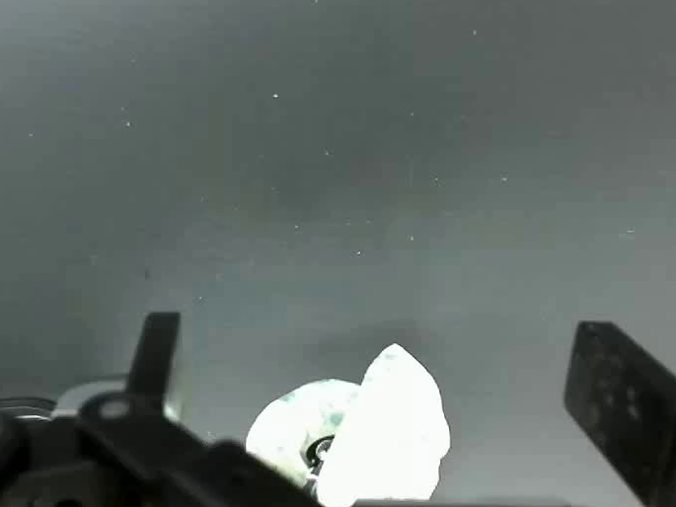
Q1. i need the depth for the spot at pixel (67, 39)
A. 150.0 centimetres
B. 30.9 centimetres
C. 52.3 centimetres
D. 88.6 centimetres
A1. C

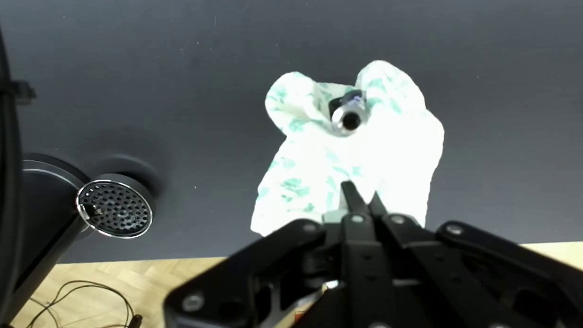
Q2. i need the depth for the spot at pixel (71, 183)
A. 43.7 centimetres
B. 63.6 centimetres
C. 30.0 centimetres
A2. A

